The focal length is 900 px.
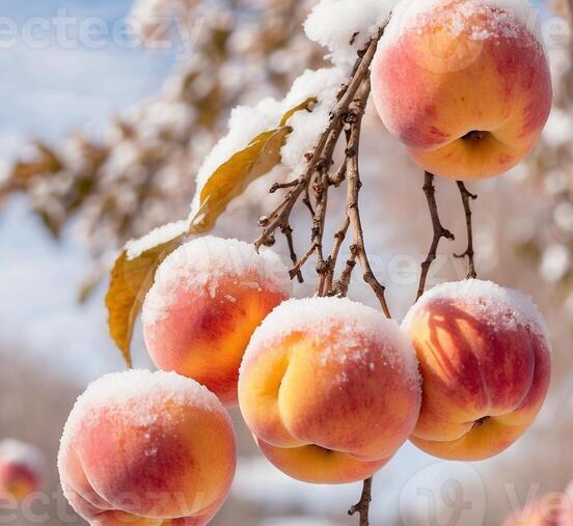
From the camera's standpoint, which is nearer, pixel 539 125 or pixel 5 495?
pixel 539 125

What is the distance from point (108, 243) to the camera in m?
3.55

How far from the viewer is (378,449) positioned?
701 millimetres

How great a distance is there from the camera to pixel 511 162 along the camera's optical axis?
0.77 m

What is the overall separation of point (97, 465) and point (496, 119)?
433 mm

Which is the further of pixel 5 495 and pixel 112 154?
pixel 5 495

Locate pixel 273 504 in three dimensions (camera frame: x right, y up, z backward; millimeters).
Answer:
(-735, -13735, -50753)

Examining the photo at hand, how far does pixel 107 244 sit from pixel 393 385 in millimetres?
2985

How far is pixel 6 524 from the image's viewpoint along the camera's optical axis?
14687 millimetres

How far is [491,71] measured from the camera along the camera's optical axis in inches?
27.5

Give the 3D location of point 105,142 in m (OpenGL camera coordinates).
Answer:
(-0.66, 0.44, -3.35)

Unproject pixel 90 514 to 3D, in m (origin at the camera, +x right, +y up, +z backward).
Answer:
(-0.18, -0.23, -0.82)

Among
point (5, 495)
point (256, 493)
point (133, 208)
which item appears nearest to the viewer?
point (133, 208)

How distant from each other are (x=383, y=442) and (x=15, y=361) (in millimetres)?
20472

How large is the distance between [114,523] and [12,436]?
15524 mm

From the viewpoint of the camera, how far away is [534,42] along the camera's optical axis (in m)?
0.73

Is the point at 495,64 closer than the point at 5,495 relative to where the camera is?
Yes

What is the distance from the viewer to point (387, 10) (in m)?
0.81

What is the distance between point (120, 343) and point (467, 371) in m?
0.35

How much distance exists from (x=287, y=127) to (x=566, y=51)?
3708 mm

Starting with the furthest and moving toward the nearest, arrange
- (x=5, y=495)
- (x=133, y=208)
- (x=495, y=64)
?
(x=5, y=495) → (x=133, y=208) → (x=495, y=64)

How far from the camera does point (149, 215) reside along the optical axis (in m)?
3.55

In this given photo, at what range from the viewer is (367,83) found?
0.82m
